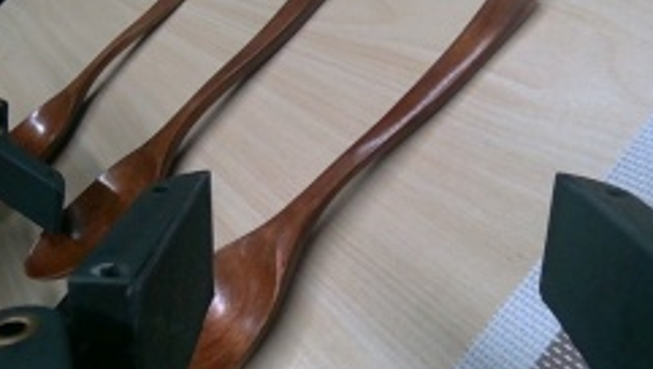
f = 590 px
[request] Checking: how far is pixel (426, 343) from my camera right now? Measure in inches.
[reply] 5.9
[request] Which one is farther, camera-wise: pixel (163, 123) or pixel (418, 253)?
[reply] pixel (163, 123)
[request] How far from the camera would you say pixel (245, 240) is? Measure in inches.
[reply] 7.3
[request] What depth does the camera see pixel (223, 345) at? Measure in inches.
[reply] 6.6
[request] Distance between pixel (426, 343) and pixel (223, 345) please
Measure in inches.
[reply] 2.2
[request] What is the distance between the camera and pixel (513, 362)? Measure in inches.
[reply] 5.4
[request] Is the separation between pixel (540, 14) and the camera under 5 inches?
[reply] no
